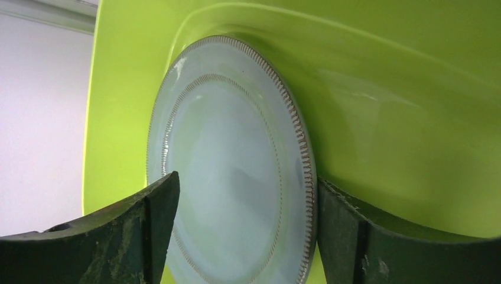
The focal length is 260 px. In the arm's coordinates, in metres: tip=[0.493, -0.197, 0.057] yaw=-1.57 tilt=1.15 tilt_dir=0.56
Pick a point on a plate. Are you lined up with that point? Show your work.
Plate: pixel (228, 135)
Going straight down, the gripper lands at: (264, 177)
Offset right in the picture ≈ -0.032 m
Offset up in the picture ≈ 0.027 m
Picture right, in the arm's axes = (cos(yaw), sin(yaw)) = (cos(-1.57), sin(-1.57)) = (0.001, -1.000)
Picture up, in the arm's axes = (-sin(yaw), cos(yaw)) = (1.000, 0.001)
Move = offset right × picture right + offset up × picture up = -0.032 × (0.001, -1.000) + 0.027 × (1.000, 0.001) = (0.027, 0.032) m
Goal = tip + move = (0.493, -0.197) + (0.027, 0.032) = (0.520, -0.165) m
Length of the move = √(0.027² + 0.032²) = 0.042 m
Lined up (within 0.02 m)? 0.042 ≥ 0.02, so no
